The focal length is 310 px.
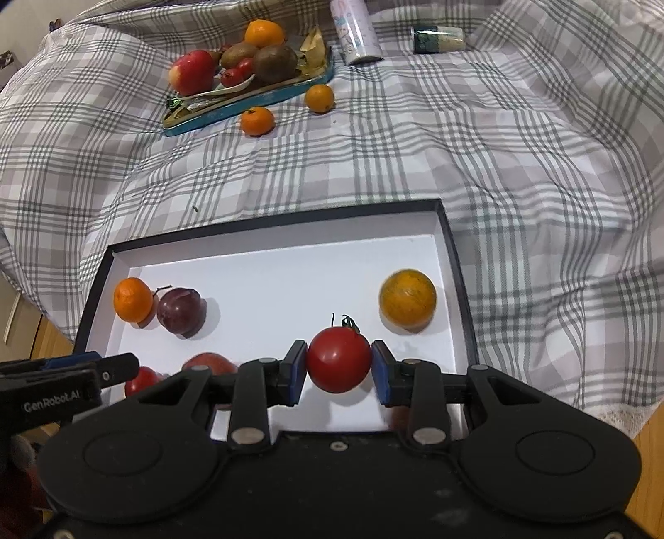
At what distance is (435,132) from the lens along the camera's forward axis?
301mm

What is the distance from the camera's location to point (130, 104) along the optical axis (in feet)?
1.386

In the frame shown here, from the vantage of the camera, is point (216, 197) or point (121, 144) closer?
point (216, 197)

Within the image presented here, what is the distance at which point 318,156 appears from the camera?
0.322m

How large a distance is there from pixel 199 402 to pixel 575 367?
28.2 cm

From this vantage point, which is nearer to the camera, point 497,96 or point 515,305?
point 515,305

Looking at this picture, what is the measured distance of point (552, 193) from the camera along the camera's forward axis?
230 mm

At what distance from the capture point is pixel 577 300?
0.243m

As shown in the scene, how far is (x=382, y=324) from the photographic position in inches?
8.72

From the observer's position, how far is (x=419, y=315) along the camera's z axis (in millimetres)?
194

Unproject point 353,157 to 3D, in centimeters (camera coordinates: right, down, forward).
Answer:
(1.4, -12.1, 30.7)

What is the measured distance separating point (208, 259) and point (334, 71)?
349mm

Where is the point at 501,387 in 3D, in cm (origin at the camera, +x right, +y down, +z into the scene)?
(4.7, 3.3, 7.7)

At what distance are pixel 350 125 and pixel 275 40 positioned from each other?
271mm

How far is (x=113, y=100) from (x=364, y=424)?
64.4 cm

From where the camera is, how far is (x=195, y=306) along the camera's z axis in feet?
0.768

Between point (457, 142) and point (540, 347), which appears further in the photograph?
point (457, 142)

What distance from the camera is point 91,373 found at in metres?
0.118

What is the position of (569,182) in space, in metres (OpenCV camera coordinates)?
(0.231, -0.092, 0.240)

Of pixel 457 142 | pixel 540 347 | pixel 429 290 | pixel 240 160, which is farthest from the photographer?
pixel 240 160

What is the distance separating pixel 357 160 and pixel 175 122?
1.147ft

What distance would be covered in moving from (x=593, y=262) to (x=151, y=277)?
17.98 inches

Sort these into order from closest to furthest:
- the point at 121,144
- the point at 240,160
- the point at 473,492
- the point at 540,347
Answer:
1. the point at 473,492
2. the point at 540,347
3. the point at 240,160
4. the point at 121,144
